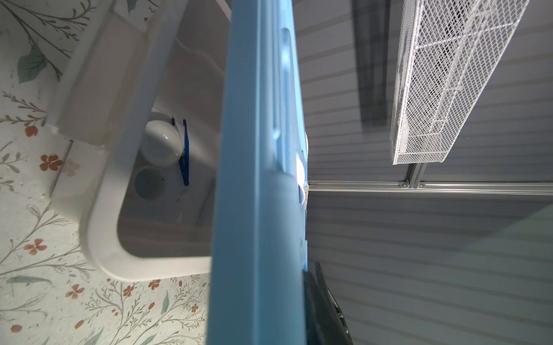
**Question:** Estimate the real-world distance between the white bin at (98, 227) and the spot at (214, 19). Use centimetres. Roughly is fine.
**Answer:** 20

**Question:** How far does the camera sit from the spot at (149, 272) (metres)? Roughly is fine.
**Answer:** 0.12

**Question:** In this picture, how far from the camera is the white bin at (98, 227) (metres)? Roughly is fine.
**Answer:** 0.10

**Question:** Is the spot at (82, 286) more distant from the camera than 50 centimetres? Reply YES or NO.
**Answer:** NO.

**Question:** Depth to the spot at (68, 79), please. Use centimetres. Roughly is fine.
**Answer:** 12

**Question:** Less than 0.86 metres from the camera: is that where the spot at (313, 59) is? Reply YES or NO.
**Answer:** YES.

